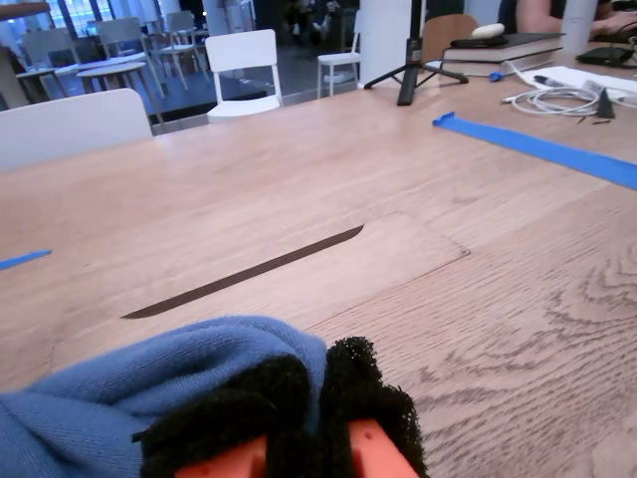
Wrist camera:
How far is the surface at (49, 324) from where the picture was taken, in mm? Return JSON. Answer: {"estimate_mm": 237}
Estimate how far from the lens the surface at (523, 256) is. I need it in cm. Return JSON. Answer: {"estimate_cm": 24.3}
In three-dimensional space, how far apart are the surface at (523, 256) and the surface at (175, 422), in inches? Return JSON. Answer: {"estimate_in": 10.1}
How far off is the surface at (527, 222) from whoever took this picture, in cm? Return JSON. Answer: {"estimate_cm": 28.0}
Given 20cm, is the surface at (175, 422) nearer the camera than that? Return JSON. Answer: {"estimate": true}
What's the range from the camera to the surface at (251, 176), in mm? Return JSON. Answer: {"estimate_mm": 449}
